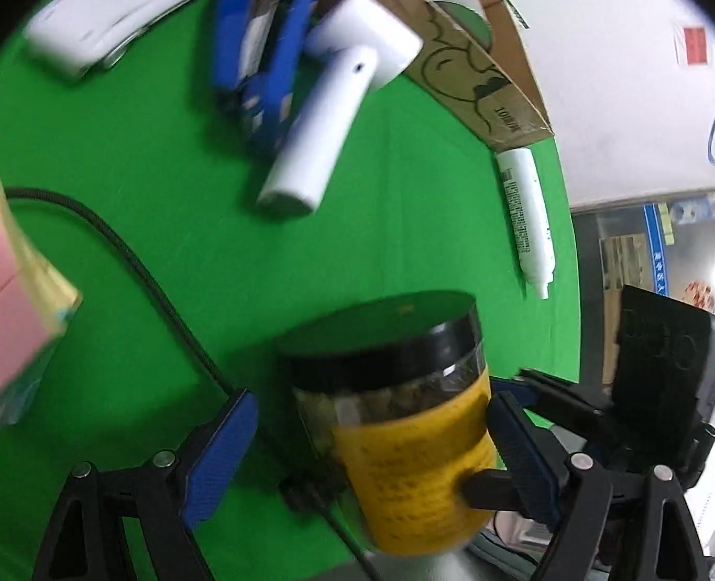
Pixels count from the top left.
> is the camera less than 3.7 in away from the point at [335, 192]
No.
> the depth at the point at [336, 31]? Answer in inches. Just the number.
5.5
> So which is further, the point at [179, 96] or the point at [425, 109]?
point at [425, 109]
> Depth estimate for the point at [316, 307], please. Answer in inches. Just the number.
6.1
